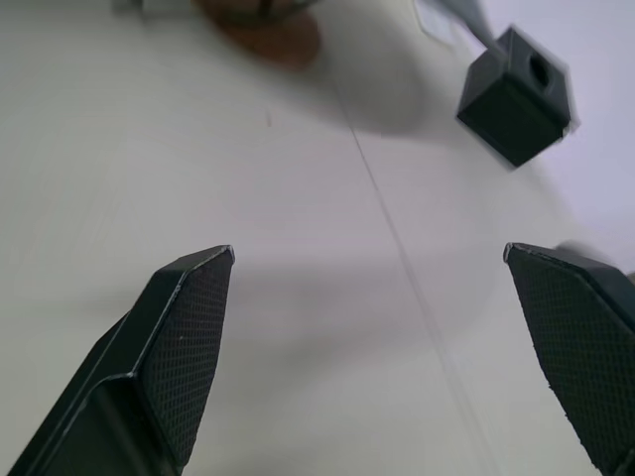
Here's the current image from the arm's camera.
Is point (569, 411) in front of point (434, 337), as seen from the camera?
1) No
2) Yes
2
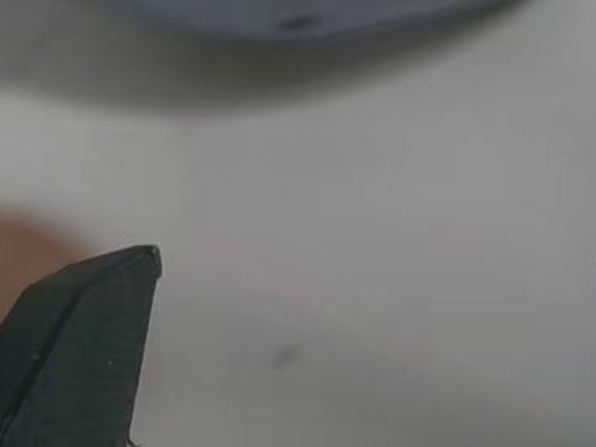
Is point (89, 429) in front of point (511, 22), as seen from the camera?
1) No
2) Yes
2
